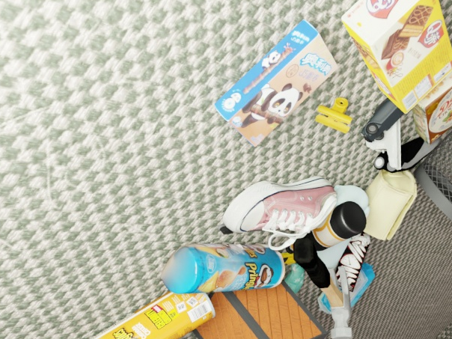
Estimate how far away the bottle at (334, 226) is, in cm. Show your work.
Edge pixels: (295, 244), (365, 214)
Actual size across the line of sight: about 13.4 cm
Size in pixels = sqrt((365 - 295)^2 + (244 - 214)^2) = 76 px
Focal length: about 690 px
Distance from the camera = focal length * actual size / size in pixels = 690 * 13.4 / 76 = 121.7 cm
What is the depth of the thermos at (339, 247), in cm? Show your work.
Edge pixels: (353, 185), (332, 269)
Actual size across the line of sight: about 16.1 cm
Size in pixels = sqrt((353 - 332)^2 + (269 - 185)^2) = 87 px
Distance from the camera = focal length * actual size / size in pixels = 690 * 16.1 / 87 = 127.7 cm
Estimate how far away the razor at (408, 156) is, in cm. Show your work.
Edge pixels: (374, 167), (440, 139)
Actual size across the line of sight: about 13.3 cm
Size in pixels = sqrt((440 - 374)^2 + (167 - 139)^2) = 72 px
Distance from the camera = focal length * actual size / size in pixels = 690 * 13.3 / 72 = 127.5 cm
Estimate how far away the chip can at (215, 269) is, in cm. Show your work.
Edge pixels: (161, 272), (285, 267)
Actual size across the line of sight: about 19.6 cm
Size in pixels = sqrt((285 - 161)^2 + (272 - 267)^2) = 124 px
Distance from the camera = focal length * actual size / size in pixels = 690 * 19.6 / 124 = 109.1 cm
